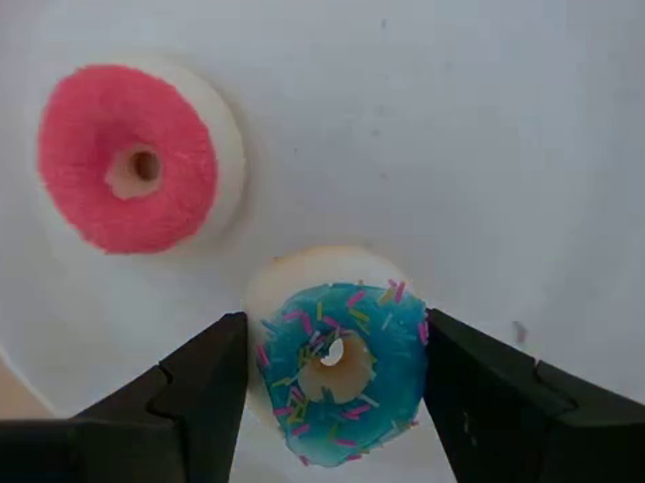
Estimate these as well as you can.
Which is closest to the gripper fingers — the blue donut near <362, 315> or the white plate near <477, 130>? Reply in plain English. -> It would be the blue donut.
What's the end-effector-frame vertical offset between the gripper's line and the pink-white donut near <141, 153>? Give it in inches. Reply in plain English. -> 1.6in up.
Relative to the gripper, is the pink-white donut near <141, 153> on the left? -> Yes.
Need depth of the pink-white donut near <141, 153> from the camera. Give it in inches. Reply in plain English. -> About 4.2in from the camera.
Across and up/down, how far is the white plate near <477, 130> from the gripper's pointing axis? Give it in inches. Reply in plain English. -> It's 1.6in right and 1.7in up in the gripper's frame.
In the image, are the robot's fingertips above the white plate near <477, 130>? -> No.
